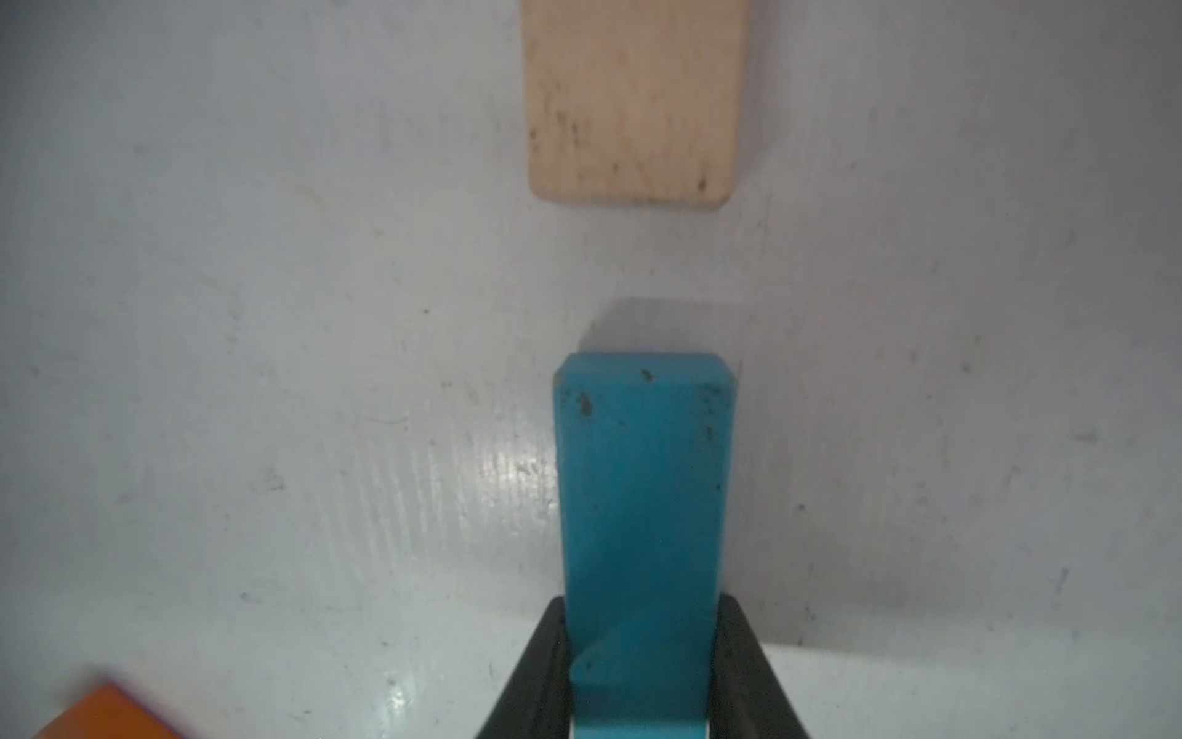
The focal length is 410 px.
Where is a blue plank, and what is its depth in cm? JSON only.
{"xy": [659, 601], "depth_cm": 7.3}
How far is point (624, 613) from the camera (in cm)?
7.4
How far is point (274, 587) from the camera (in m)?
0.099
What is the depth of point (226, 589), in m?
0.100
